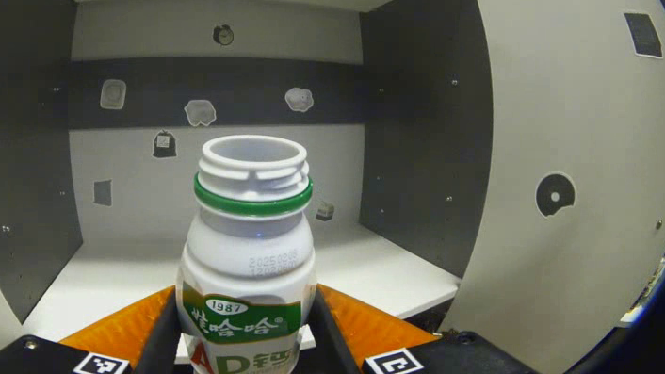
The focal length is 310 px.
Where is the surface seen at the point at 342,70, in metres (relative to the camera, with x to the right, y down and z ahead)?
(0.026, -0.226, 0.489)

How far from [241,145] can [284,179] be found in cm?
2.9

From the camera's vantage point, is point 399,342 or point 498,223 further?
point 498,223

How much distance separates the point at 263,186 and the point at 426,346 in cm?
8.3

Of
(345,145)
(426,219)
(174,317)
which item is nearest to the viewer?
(174,317)

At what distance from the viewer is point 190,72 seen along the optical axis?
0.372m

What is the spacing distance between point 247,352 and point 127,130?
1.295 feet

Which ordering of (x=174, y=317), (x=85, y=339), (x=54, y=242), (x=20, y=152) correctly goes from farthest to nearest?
(x=54, y=242)
(x=20, y=152)
(x=174, y=317)
(x=85, y=339)

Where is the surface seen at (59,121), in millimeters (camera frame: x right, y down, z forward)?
(-357, -88, 269)

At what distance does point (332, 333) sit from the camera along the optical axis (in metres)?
0.106

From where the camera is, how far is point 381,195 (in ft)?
1.698

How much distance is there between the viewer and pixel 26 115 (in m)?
0.184

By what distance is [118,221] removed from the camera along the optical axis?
0.374 meters

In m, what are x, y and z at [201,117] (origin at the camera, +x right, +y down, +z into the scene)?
(-0.189, -0.114, 0.397)

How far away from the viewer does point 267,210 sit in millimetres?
85

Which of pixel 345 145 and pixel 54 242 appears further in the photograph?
pixel 345 145

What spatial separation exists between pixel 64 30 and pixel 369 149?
1.782 ft

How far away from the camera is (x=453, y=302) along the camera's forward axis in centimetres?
34.5

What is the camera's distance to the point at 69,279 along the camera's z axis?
0.833ft

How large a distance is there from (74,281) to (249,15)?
51.2 cm

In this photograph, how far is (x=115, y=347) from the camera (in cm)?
7.2

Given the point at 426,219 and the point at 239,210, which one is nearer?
the point at 239,210

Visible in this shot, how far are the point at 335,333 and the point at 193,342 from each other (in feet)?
0.203
